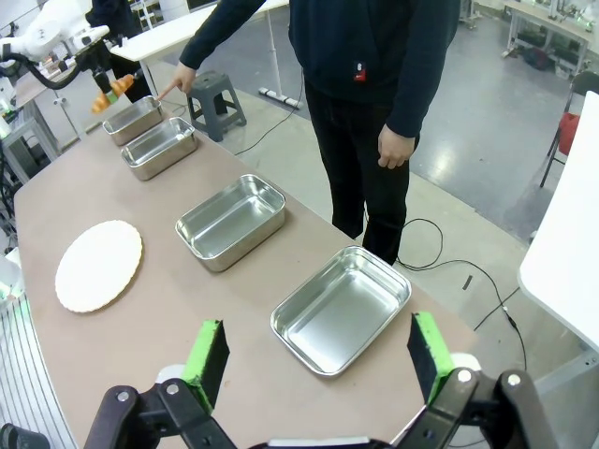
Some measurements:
Looking at this photo, what's the depth of the surface at (530, 47)? Round it. -> 10 feet
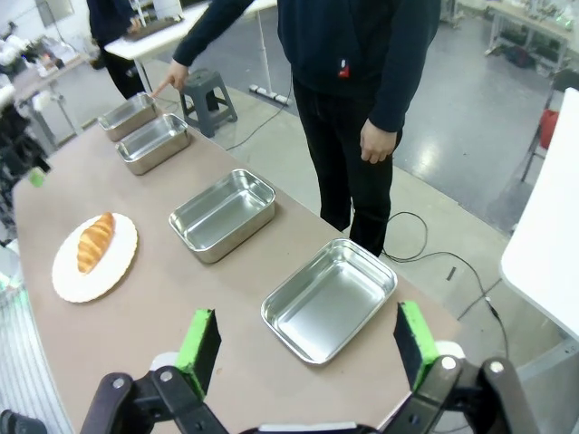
Looking at this photo, what's the depth of the surface at (403, 257)? Round it. -> 5 feet
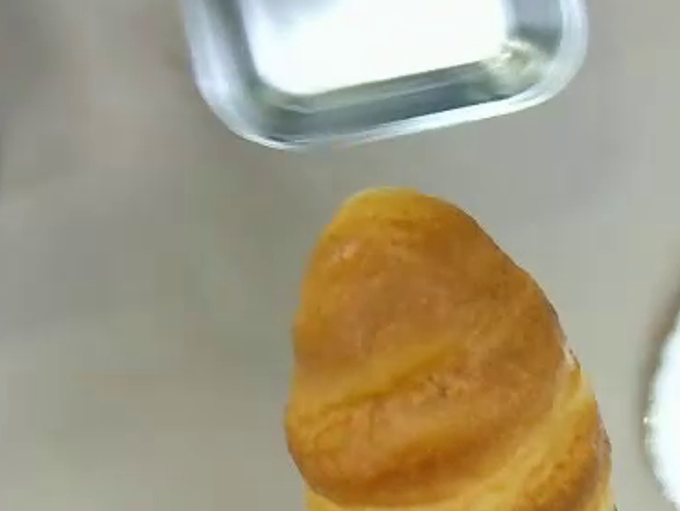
Looking at this photo, what's the depth of the surface at (336, 71)? Round it. -> 1 foot
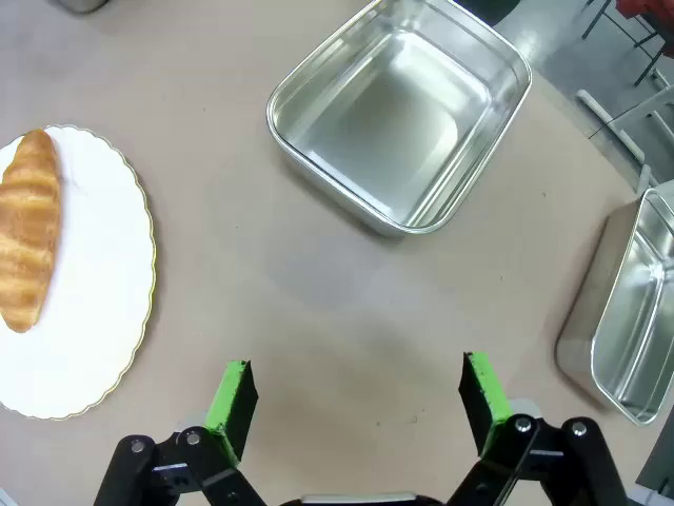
Looking at this photo, what's the depth of the surface at (612, 30)? Round it. -> 5 feet
